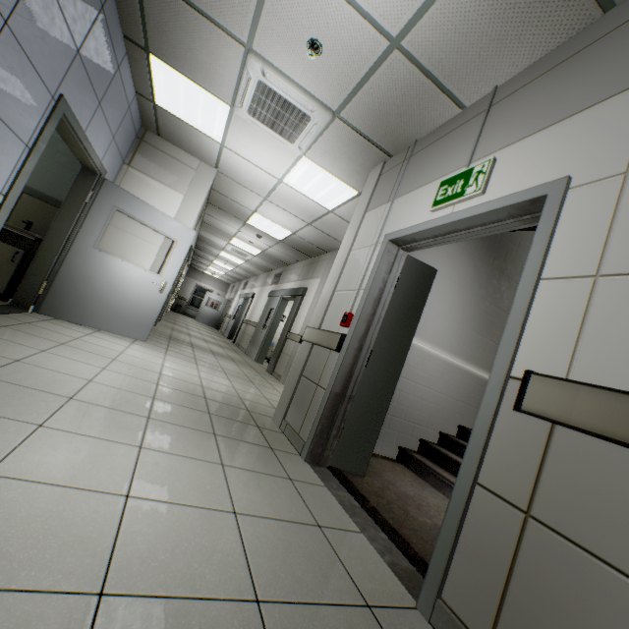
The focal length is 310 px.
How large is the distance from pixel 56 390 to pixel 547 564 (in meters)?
2.79

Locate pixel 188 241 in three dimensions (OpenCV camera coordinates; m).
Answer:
(-2.14, -1.24, 5.34)

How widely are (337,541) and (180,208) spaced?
5.46 meters

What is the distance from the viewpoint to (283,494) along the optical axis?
1.95 meters

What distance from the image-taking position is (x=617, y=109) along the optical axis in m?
1.52

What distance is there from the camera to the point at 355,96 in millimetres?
3014

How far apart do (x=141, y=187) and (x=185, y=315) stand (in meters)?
17.7

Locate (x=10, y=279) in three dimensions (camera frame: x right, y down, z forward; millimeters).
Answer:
(-3948, -453, 4082)

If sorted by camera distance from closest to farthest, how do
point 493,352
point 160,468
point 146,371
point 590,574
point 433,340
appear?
point 590,574 < point 160,468 < point 146,371 < point 433,340 < point 493,352

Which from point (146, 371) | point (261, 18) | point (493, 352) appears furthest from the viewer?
point (493, 352)

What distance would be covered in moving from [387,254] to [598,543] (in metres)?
2.32

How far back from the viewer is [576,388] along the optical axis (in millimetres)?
1182

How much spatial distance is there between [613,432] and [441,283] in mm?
3390

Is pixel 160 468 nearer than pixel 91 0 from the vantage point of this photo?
Yes

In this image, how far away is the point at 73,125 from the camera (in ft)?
10.4

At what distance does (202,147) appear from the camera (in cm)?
510

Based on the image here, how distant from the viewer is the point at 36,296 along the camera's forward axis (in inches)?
163

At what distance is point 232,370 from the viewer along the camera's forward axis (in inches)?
240

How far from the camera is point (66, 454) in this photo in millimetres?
1495

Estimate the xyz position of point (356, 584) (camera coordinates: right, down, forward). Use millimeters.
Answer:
(185, 1197, 1396)

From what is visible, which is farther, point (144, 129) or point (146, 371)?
point (144, 129)

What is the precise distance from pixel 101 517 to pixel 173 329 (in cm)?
874

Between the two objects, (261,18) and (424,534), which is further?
(261,18)
